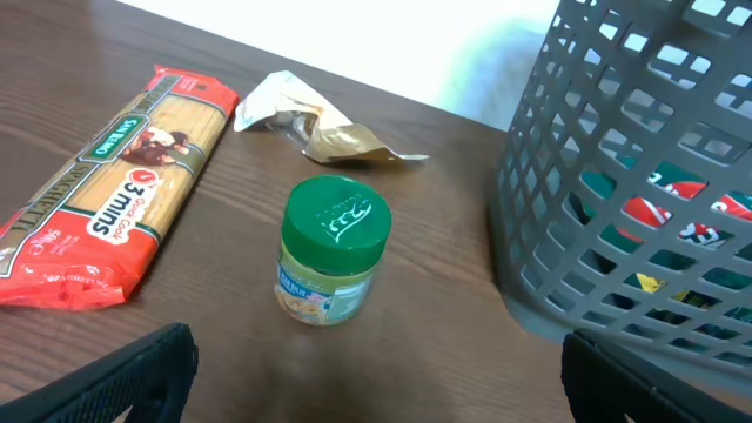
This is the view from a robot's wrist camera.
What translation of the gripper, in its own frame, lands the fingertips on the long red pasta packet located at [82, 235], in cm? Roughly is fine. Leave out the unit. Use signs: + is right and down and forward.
[-18, 4, 13]
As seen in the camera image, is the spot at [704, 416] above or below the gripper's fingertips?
below
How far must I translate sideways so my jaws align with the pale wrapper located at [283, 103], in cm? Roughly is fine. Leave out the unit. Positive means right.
-10
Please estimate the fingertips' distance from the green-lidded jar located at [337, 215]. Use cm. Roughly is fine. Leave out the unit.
14
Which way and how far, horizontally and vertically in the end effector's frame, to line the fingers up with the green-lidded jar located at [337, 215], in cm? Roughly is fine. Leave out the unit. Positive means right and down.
[-2, 3]
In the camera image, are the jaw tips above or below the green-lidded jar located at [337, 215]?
below
